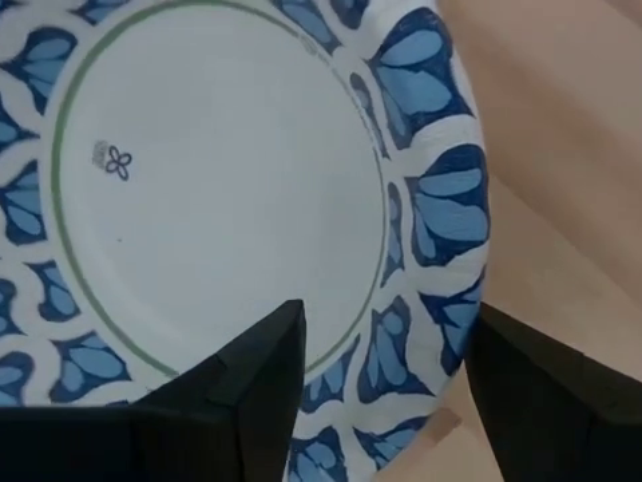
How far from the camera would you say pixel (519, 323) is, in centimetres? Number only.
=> 8.8
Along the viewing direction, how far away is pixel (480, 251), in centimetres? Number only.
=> 9.0
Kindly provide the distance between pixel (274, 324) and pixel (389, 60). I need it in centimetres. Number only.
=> 6.2
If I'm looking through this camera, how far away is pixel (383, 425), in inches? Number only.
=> 4.4
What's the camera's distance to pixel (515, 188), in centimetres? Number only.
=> 12.5
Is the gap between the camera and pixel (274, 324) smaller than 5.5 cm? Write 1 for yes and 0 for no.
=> 0
